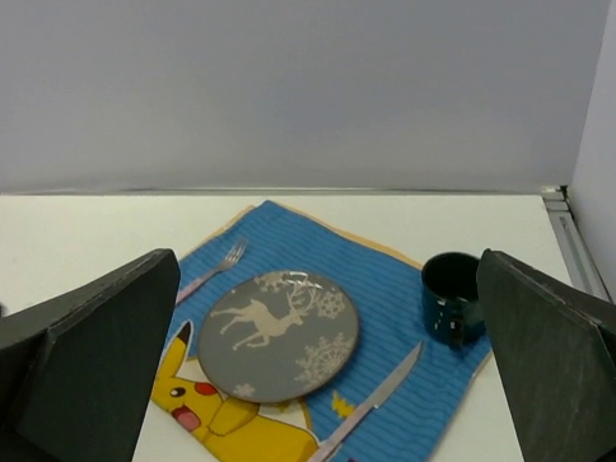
Input: Placing a thin print of this photo face up on a lightbox and looking down, which side would the dark green mug appear on: left or right?
Output: Right
Input: Someone directly behind the camera, looking where it looks, wants to face the dark green mug. Should they turn left or right?
Output: Right
